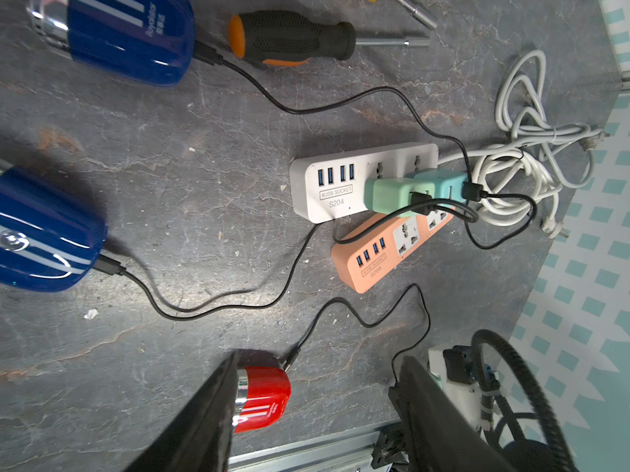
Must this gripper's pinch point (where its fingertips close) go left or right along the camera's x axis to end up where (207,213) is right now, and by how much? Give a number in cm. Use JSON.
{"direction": "left", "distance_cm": 8.6}

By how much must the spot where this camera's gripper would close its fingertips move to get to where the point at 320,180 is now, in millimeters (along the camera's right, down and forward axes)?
(4, -91, 119)

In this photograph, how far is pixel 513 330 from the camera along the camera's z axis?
2.154ft

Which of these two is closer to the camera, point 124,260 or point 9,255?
point 9,255

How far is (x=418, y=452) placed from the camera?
3.19 inches

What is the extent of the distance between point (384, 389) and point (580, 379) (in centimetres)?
47.3

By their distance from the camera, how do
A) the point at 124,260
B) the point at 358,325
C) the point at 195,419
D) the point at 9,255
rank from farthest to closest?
the point at 358,325, the point at 124,260, the point at 9,255, the point at 195,419

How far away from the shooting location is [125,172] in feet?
0.579

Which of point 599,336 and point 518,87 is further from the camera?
point 599,336

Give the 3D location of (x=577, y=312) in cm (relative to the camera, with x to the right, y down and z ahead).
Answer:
(56.9, 15.5, 57.2)

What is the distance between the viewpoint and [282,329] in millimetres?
277

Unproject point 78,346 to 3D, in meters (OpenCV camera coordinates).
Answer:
(-0.170, 0.074, 0.192)

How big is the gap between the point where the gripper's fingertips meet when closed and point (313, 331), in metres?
0.209

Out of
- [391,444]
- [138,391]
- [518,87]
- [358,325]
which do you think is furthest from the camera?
[391,444]

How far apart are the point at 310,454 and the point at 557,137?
547 millimetres

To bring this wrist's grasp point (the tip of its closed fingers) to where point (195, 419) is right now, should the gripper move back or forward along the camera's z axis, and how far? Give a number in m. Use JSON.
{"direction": "back", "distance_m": 0.027}

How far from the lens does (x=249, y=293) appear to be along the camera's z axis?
0.808 feet

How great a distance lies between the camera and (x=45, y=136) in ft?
0.505

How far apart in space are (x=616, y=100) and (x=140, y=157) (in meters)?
0.934

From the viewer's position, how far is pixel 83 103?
157mm

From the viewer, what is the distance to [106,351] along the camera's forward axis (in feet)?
0.663

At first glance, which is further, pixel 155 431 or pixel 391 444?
pixel 391 444

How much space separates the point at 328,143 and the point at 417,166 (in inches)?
3.78

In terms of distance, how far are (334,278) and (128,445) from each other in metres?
0.228

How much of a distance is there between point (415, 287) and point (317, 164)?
243 millimetres

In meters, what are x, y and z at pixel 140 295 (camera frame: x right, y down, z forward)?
(-0.133, 0.042, 0.202)

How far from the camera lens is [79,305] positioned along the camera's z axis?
18.6cm
